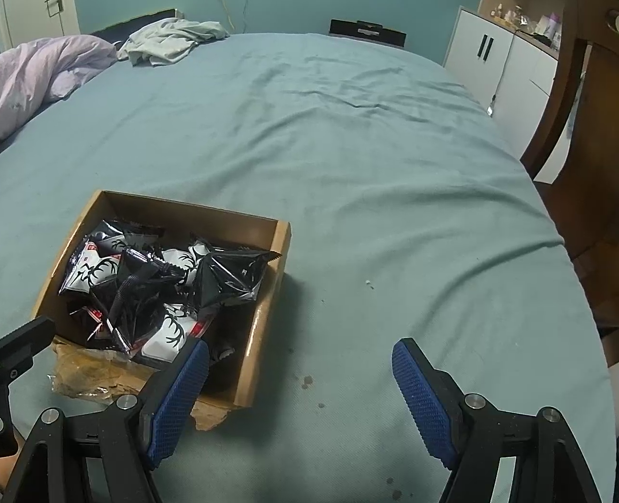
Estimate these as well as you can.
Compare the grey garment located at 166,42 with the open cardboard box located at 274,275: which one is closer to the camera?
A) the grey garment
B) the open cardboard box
B)
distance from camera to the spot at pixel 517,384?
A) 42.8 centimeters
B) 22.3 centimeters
B)
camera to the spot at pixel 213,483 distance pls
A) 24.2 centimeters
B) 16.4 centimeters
B)
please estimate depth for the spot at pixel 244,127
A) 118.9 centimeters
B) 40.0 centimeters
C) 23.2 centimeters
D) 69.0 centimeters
B)
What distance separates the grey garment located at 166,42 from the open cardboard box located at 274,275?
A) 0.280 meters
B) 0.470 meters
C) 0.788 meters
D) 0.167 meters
C)
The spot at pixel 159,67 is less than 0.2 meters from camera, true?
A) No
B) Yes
A)
